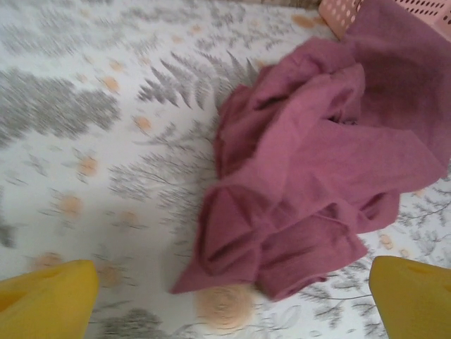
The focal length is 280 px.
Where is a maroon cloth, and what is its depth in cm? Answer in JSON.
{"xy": [318, 152], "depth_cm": 22.9}
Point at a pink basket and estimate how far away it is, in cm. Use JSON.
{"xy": [339, 13], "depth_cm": 43.1}
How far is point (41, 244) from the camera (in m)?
0.18
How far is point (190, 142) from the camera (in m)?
0.25
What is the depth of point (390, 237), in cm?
25.2
